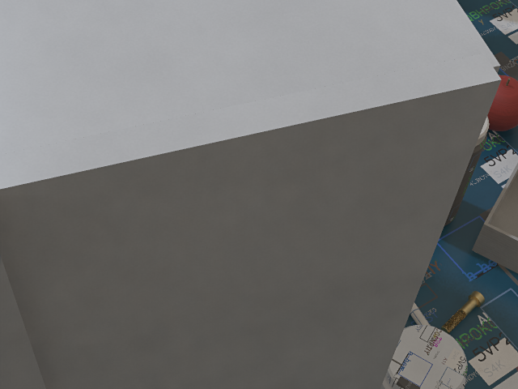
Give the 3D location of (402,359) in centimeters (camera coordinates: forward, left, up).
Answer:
(74.2, -12.2, -13.9)

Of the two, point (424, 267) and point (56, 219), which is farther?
point (424, 267)

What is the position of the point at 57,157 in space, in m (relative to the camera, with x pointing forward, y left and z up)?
(0.291, 0.067, 0.012)

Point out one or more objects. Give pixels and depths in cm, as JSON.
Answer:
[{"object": "bolt", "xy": [464, 311], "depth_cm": 89.3}]

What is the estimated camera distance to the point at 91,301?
1.158ft

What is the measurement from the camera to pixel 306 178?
33.3 centimetres

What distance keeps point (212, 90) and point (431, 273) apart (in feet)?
2.174

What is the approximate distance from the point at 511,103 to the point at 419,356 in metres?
0.393

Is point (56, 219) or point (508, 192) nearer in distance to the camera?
point (56, 219)

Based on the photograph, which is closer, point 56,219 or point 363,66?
point 56,219

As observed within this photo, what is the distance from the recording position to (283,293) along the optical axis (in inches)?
15.81

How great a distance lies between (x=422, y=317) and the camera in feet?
2.916

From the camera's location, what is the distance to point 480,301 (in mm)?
900

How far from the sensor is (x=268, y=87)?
0.315 meters

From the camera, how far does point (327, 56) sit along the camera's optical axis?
0.326m

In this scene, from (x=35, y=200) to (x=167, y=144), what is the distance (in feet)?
0.156

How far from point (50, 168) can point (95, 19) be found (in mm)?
73

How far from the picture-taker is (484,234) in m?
0.924
